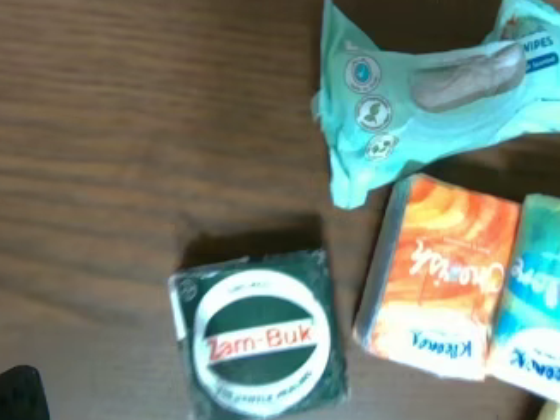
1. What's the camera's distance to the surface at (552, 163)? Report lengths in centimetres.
About 24.5 centimetres
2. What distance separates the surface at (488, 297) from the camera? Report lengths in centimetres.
About 21.6 centimetres
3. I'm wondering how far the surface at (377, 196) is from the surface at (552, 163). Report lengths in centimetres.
About 8.2 centimetres
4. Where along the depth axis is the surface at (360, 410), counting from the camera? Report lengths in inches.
About 9.6 inches
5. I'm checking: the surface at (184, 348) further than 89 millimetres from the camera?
Yep
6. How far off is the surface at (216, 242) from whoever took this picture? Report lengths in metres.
About 0.244 metres
